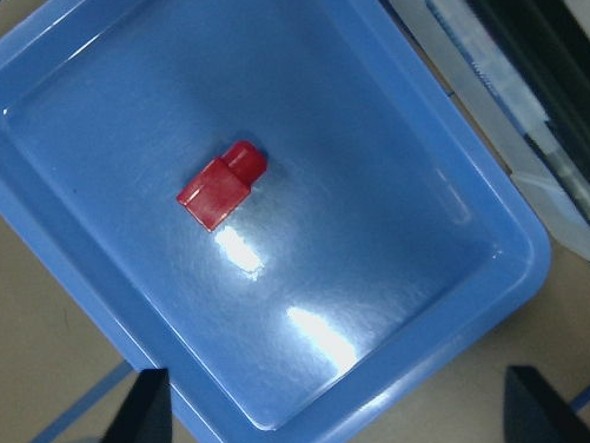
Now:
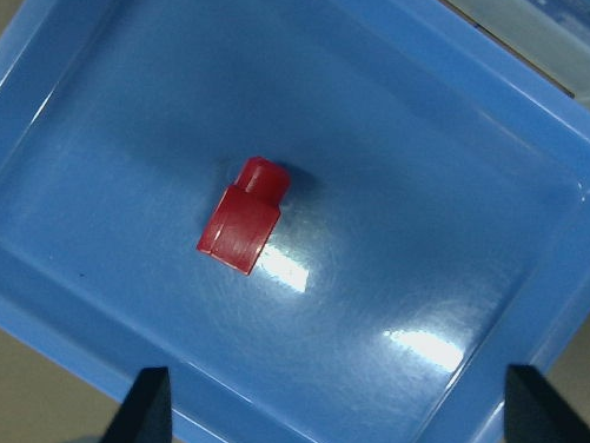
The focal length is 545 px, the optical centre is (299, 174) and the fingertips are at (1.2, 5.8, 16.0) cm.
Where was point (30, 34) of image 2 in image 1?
out of view
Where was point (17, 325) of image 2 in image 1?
[12, 214]
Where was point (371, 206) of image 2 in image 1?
[325, 210]
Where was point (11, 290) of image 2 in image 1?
[15, 185]
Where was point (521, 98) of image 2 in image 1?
[467, 163]
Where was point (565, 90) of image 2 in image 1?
[505, 166]
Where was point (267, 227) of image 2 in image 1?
[236, 199]
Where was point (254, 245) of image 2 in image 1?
[222, 211]
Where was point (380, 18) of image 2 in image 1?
[378, 63]
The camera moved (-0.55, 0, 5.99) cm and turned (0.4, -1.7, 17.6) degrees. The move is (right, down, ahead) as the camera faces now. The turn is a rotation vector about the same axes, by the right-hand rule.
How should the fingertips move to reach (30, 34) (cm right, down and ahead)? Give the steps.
In image 1: out of view, so can't triangulate
Depth by eye ≈ 27.1 cm
Right of the camera = (x - centre x) · depth / focal length = (30 - 299) · 27.1 / 545 = -13.4 cm
Down from the camera = (y - centre y) · depth / focal length = (34 - 174) · 27.1 / 545 = -7.0 cm
Offset = (right, down, depth) - fingertips = (-13.4, -7.0, 27.1) - (1.2, 5.8, 16.0) = (-14.6, -12.8, 11.1) cm
Would the fingertips close on that exact spot? no
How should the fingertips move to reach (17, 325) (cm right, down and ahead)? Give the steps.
In image 1: (12, 214)
Lens distortion: small
Corrected for the turn = (12, 214) rotated by (-0.4, 1.7, -17.6) degrees = (57, 299)
Disparity in x = 57 - 17 = 40 px
Pixels from centre = 57 - 299 = -242 px
Depth = (focal length · move right - pixels from centre · move ahead) / disparity = (545 · (-0.55) - (-242) · 5.99) / 40 = (-299.75 - (-1449.58)) / 40 = 1149.83 / 40 = 28.7 cm
Right of the camera = (x - centre x) · depth / focal length = (17 - 299) · 28.7 / 545 = -14.9 cm
Down from the camera = (y - centre y) · depth / focal length = (325 - 174) · 28.7 / 545 = 8.0 cm
Offset = (right, down, depth) - fingertips = (-14.9, 8.0, 28.7) - (1.2, 5.8, 16.0) = (-16.1, 2.2, 12.7) cm
Would the fingertips close on that exact spot? no
